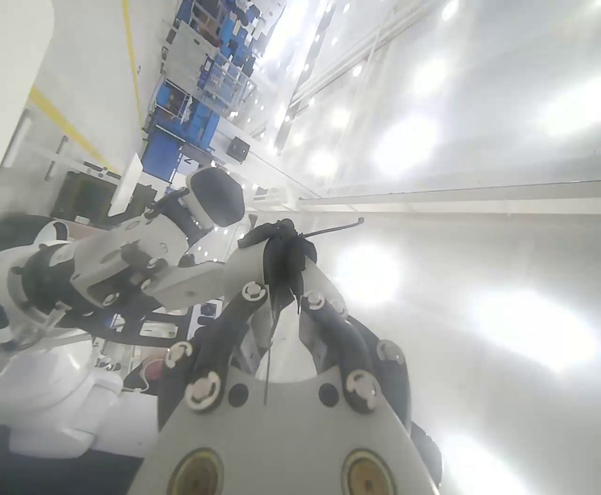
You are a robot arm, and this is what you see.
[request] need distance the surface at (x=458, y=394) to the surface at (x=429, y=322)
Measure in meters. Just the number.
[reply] 0.64
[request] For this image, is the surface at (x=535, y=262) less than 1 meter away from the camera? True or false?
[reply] false
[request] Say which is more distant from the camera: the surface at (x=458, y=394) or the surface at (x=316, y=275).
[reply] surface at (x=458, y=394)
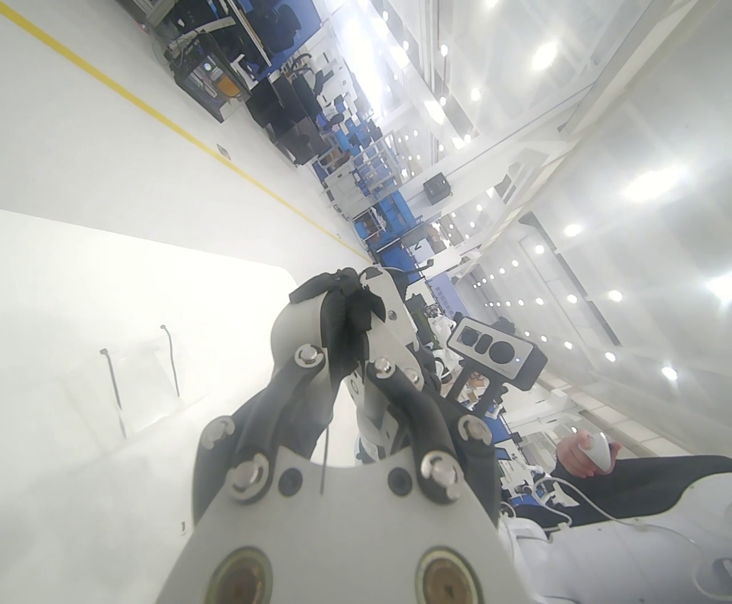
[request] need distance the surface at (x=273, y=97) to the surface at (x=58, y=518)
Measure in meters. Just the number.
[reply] 4.72
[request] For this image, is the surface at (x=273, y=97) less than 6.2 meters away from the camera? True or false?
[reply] true
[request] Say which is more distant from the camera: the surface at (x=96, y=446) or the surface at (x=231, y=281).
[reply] surface at (x=231, y=281)
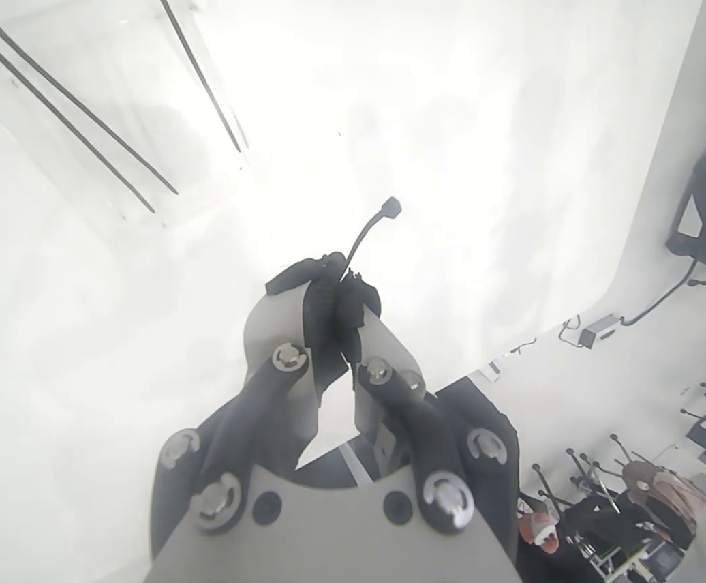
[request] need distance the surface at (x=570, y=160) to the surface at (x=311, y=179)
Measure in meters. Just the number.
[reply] 0.29
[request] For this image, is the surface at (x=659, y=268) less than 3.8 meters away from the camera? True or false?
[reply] true
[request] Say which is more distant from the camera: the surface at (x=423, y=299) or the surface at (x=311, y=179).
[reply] surface at (x=423, y=299)
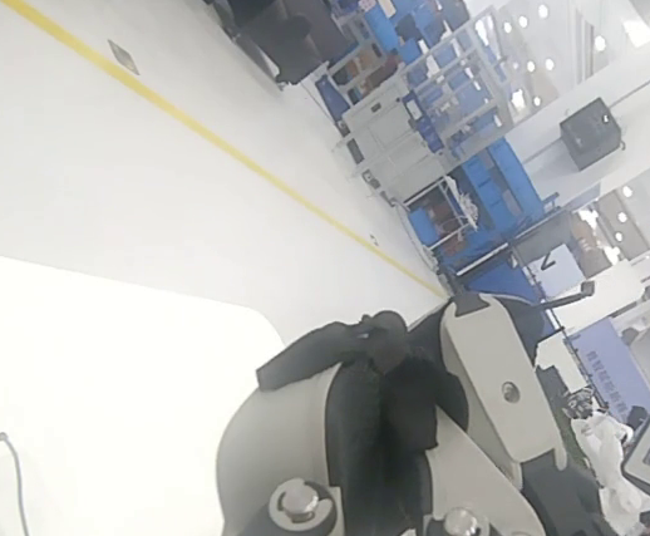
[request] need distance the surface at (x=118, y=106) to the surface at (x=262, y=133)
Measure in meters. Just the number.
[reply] 1.48
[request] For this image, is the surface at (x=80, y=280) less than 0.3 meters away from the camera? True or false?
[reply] false
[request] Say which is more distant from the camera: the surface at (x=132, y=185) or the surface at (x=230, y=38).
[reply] surface at (x=230, y=38)
